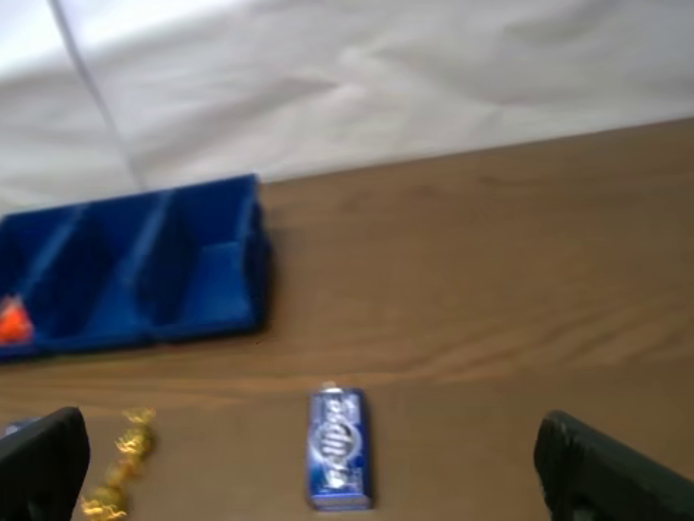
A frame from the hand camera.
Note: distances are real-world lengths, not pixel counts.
Determine the distance from pixel (558, 337) to pixel (567, 297).
1.9 inches
How far into the scene is pixel (214, 343), counting from the camera?
16.6 inches
what is distance between pixel (177, 193) and pixel (597, 32)
19.2 inches
